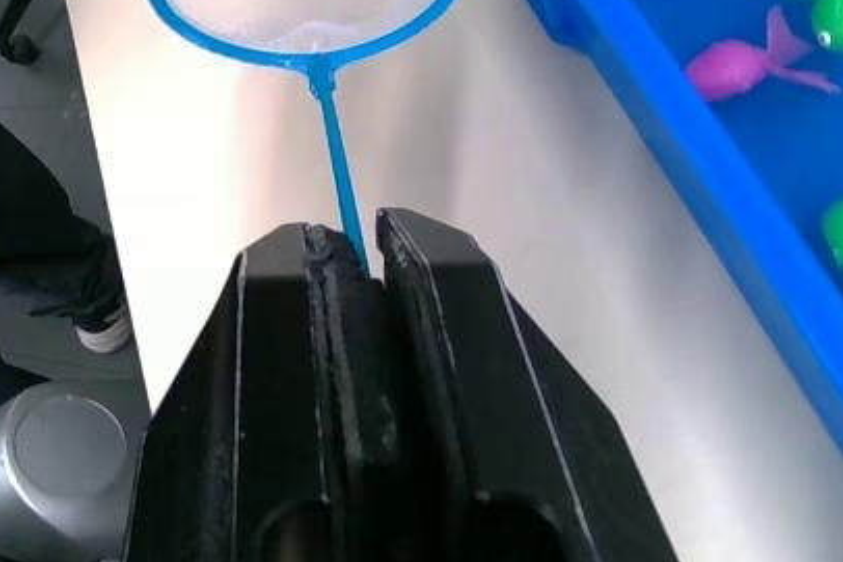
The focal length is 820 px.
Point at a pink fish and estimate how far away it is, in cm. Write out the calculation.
Location: (731, 67)
Endpoints: (725, 98), (810, 46)
Span in pixels = √((810 - 725)² + (98 - 46)²) = 100 px
Actual span ≈ 3.0 cm
Depth = focal length × actual span / span in pixels = 820 × 3.0 / 100 = 24.6 cm
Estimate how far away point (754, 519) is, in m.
0.212
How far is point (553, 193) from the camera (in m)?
0.281
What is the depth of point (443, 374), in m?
0.064
